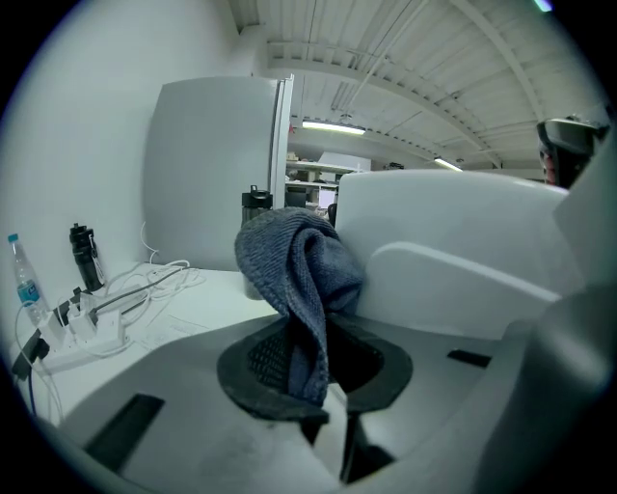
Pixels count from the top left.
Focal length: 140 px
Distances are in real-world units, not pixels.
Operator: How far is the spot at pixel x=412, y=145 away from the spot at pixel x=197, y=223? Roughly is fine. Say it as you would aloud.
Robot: Four hundred seventy-one centimetres
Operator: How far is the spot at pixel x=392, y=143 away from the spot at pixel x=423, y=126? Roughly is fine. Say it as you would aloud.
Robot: Ninety-two centimetres
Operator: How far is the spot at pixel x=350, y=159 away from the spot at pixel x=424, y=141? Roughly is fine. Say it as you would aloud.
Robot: One hundred ninety-eight centimetres
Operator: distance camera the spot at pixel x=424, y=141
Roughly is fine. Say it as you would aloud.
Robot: Two hundred fifty-seven centimetres
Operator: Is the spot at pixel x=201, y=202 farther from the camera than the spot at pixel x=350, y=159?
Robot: No
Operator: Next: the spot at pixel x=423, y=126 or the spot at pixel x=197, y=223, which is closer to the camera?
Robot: The spot at pixel x=197, y=223
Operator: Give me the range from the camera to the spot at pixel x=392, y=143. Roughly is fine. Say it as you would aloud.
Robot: Two hundred ninety-one centimetres
